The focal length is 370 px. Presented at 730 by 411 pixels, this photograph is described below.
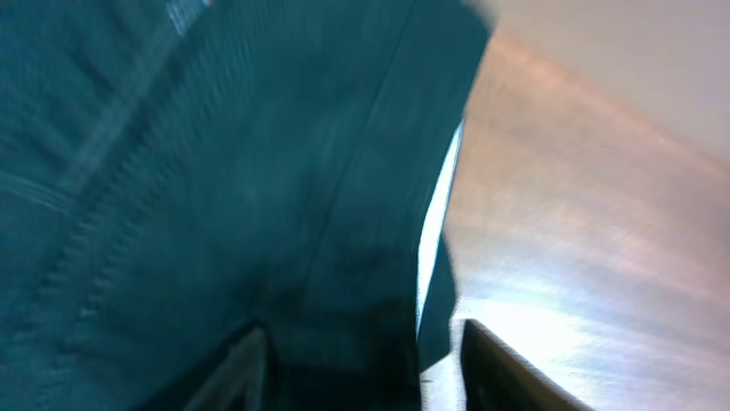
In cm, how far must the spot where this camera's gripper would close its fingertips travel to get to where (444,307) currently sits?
18.6

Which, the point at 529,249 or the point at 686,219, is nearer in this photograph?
the point at 529,249

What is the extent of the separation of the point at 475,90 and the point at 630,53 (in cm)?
14.5

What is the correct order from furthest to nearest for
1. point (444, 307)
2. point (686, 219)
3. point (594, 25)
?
point (686, 219)
point (594, 25)
point (444, 307)

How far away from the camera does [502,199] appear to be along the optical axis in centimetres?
30.7

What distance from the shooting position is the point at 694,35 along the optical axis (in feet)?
0.962

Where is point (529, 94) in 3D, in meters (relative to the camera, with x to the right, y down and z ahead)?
(0.151, -0.104, 0.341)

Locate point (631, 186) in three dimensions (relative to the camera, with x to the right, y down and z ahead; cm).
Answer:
(27.5, -2.0, 38.1)

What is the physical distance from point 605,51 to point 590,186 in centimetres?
12.2

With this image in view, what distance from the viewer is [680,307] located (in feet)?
1.249

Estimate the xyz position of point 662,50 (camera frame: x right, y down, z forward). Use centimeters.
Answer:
(25.4, -13.3, 31.4)

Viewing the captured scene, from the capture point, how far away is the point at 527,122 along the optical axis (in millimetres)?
333

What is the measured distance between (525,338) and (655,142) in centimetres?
29.3

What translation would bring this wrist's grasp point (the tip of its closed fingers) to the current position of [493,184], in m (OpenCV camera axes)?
(0.106, -0.052, 0.210)

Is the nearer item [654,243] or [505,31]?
[505,31]

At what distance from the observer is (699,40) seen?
0.974 feet

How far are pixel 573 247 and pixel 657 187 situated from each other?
0.519ft

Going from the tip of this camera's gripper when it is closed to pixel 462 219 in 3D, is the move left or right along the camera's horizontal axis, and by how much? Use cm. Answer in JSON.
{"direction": "right", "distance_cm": 7.5}

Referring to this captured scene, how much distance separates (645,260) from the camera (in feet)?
1.214

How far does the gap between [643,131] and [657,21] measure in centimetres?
15.6

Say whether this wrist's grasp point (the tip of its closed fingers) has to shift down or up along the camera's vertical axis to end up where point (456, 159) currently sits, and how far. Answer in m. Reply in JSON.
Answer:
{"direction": "up", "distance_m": 0.071}

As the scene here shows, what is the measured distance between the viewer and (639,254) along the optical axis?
1.206 feet

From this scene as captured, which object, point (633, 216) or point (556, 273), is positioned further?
point (633, 216)

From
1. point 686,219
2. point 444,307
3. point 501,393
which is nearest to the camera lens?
point 501,393

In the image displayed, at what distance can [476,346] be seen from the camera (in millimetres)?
79

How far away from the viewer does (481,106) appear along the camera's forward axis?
314mm
